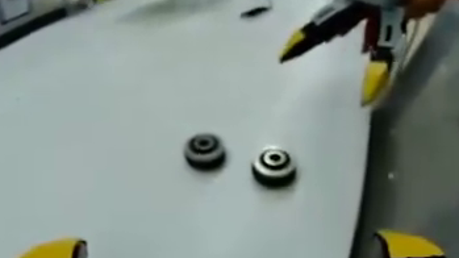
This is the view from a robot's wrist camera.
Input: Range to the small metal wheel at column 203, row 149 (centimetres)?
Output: Looks like 28.2cm.
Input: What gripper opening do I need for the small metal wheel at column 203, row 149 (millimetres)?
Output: Around 41mm, I'd say.
